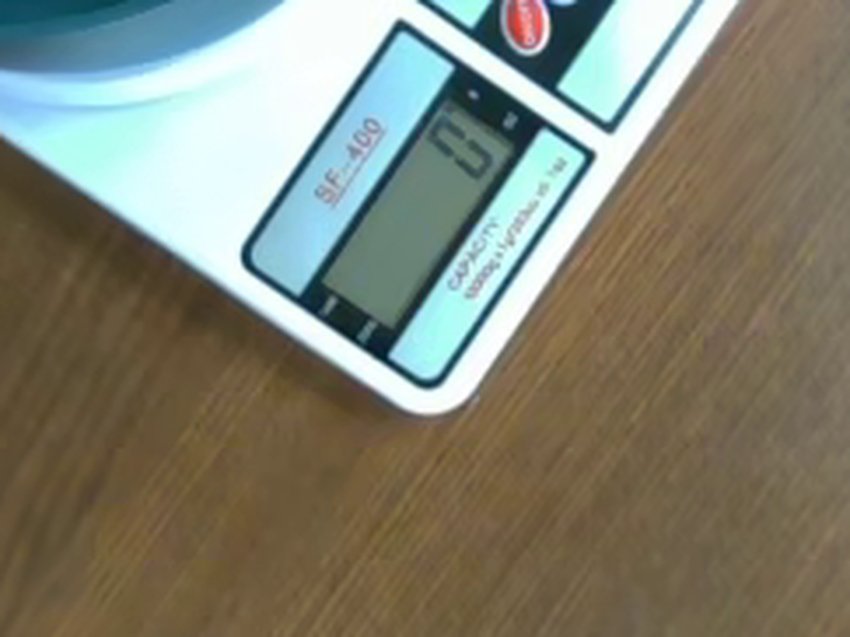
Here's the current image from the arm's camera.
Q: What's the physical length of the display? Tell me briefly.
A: around 2.0 inches
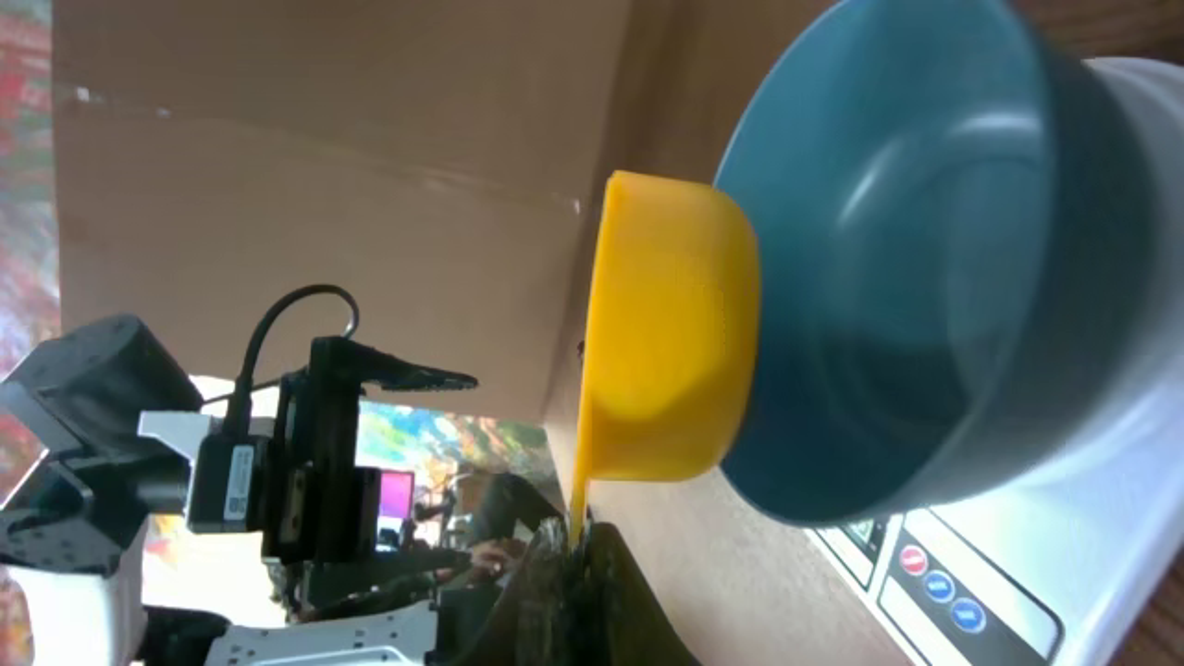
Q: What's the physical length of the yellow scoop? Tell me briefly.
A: around 2.2 inches
